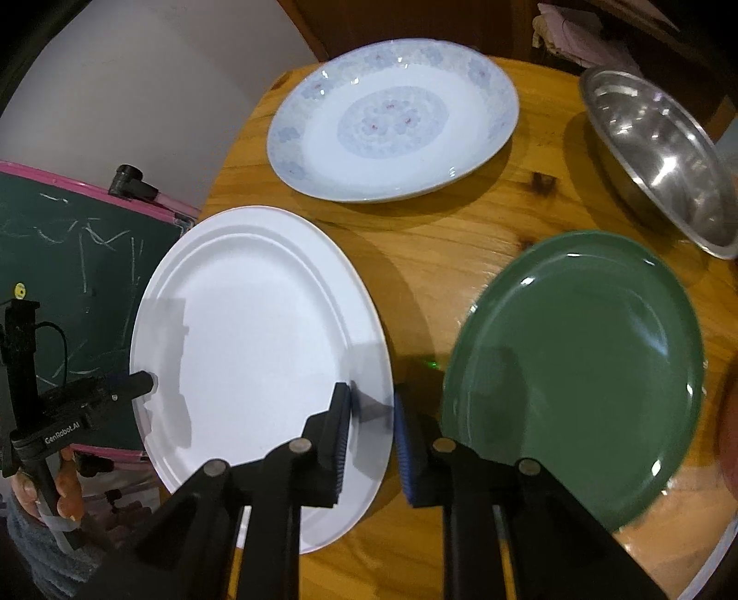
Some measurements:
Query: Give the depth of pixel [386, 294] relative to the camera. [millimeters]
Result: 162 millimeters
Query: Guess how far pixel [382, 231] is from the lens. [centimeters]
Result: 16.8 centimeters
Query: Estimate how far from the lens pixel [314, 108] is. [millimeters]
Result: 185 millimeters
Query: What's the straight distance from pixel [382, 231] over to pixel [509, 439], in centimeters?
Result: 14.0 centimeters
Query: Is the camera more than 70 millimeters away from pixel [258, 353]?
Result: Yes
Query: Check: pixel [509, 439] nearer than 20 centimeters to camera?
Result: Yes
